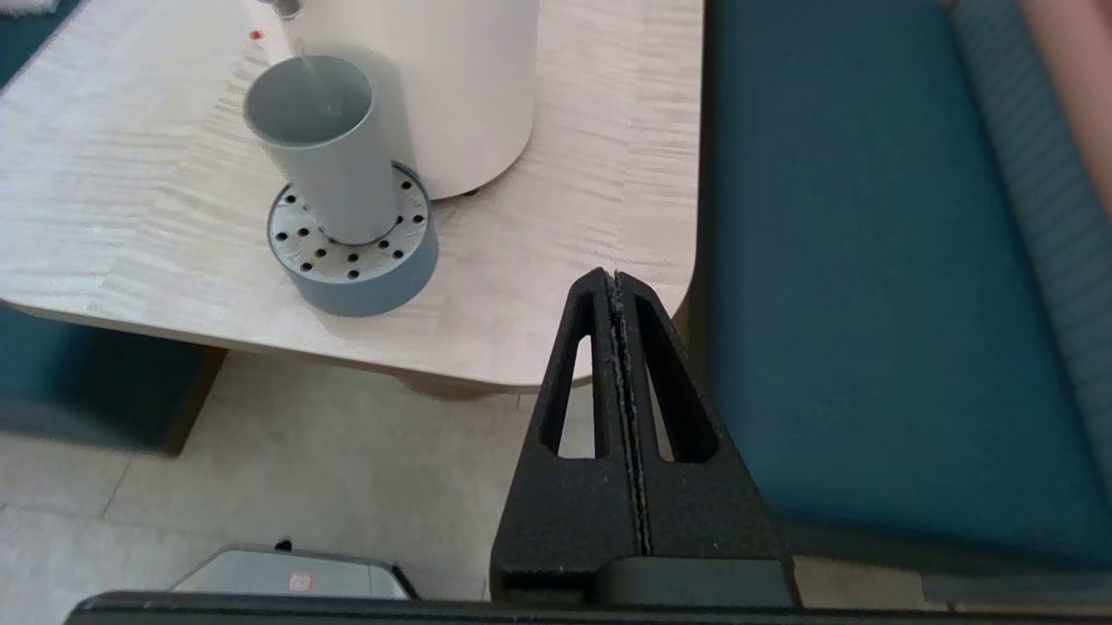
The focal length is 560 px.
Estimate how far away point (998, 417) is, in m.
0.747
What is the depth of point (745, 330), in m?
0.787
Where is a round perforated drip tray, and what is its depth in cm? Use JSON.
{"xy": [357, 280], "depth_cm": 39.8}
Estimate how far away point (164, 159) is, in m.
0.496
